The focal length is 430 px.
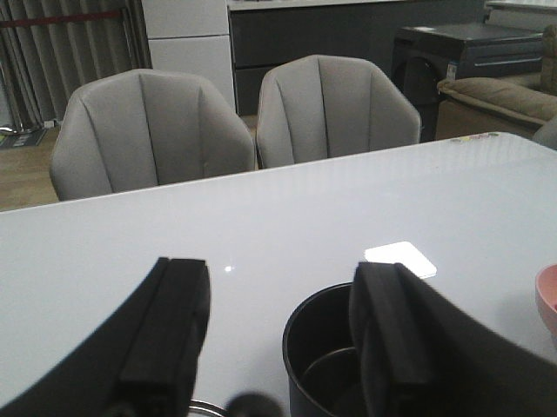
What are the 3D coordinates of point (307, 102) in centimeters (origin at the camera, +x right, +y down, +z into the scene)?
(8.2, -25.2, 123.4)

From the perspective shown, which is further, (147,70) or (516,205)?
(147,70)

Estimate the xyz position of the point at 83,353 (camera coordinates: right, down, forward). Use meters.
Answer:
(-0.034, 0.029, 0.076)

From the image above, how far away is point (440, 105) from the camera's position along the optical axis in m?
1.929

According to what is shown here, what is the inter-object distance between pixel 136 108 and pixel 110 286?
24.68 inches

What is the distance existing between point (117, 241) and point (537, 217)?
2.290 ft

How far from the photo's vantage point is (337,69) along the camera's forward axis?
1.250 metres

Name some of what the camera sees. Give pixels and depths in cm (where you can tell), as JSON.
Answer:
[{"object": "pot", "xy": [318, 360], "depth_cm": 46.1}, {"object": "bowl", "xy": [548, 304]}]

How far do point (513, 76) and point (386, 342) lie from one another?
2.285 meters

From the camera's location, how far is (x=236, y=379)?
0.449 metres

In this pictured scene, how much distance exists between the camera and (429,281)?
584 mm

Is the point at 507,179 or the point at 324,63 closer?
the point at 507,179

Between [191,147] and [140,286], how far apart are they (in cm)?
106.9

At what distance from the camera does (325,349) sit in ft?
1.527

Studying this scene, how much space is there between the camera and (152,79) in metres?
1.122

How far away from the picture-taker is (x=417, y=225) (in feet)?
2.338

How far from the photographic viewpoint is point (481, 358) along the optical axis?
0.237ft

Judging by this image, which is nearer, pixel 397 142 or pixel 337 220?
pixel 337 220
